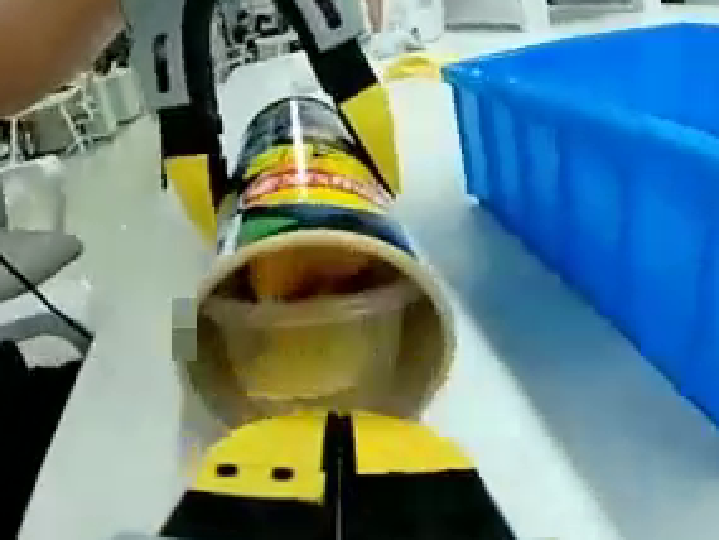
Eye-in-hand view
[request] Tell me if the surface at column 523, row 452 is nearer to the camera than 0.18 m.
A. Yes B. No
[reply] A
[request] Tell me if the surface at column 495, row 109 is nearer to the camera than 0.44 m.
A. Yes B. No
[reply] A
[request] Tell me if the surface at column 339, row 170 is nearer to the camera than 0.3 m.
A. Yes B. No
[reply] A
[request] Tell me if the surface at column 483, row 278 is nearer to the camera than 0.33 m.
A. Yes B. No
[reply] A
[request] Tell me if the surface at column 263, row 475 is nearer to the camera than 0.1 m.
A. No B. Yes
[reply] B
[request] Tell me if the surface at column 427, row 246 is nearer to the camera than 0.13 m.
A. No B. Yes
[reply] A
